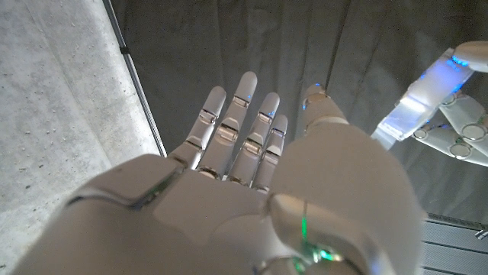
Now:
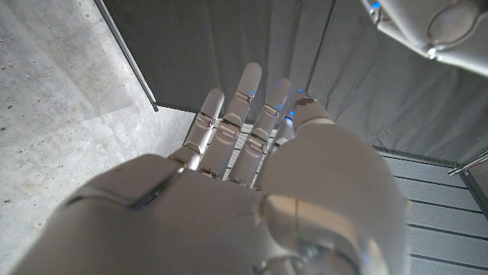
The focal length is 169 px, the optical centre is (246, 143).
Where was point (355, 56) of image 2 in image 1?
[352, 121]
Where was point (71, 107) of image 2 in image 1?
[91, 167]
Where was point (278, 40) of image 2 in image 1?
[283, 109]
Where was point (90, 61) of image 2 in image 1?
[117, 127]
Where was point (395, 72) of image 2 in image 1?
hidden
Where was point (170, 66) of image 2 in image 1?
[186, 130]
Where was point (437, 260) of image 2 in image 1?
out of view
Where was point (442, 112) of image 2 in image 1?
[447, 170]
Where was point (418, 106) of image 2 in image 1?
[421, 164]
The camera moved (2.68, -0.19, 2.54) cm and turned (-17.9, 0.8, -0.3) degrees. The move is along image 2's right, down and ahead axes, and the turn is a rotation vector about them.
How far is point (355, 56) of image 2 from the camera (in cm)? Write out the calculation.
In image 1: (352, 121)
Lens distortion: small, but non-square pixels can throw off triangulation
Depth: about 55.8 cm
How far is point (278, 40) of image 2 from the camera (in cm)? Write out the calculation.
In image 1: (283, 109)
Lens distortion: small, but non-square pixels can throw off triangulation
Depth: about 56.4 cm
